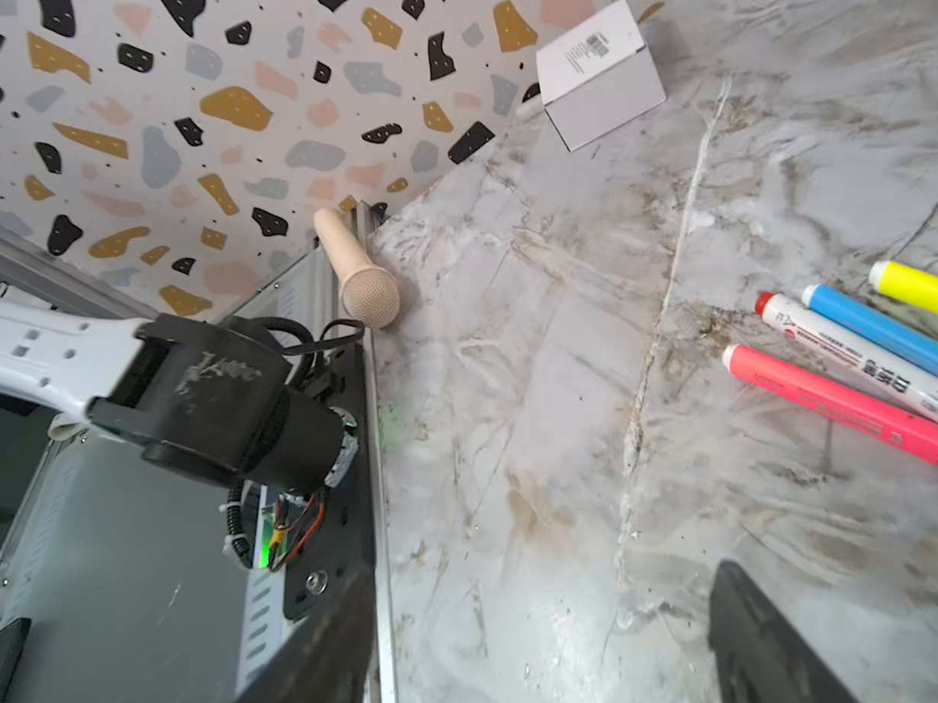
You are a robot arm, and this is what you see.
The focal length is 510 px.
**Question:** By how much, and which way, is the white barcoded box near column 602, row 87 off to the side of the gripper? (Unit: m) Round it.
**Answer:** right: 0.04

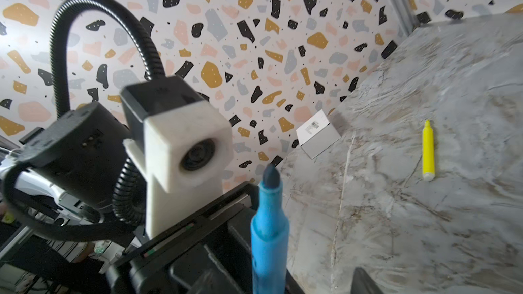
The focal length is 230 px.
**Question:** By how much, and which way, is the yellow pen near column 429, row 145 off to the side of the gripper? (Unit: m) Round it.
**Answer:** right: 0.23

